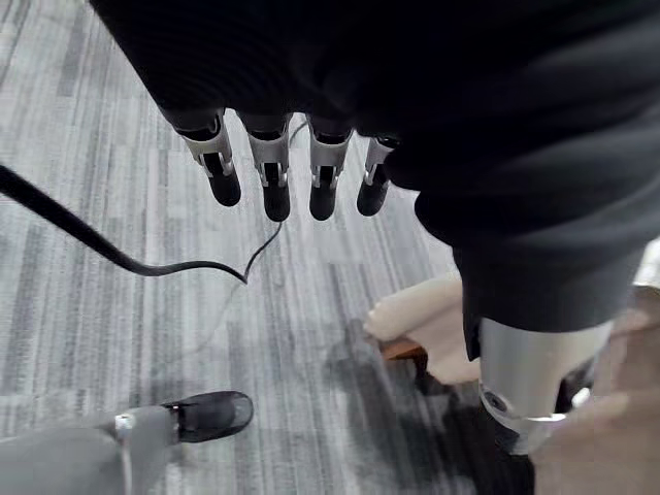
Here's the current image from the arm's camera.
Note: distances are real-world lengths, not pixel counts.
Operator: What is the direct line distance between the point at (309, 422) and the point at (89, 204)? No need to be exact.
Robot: Somewhere around 61 cm.
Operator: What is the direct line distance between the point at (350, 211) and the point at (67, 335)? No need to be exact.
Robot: Somewhere around 61 cm.
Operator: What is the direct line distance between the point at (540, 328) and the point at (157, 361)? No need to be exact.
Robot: Somewhere around 62 cm.
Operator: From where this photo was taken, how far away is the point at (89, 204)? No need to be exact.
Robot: 63 cm or so.
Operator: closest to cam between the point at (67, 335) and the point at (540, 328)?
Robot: Looks like the point at (540, 328).
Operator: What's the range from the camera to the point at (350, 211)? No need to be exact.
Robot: Close to 80 cm.
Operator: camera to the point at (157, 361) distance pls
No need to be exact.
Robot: I'd estimate 55 cm.
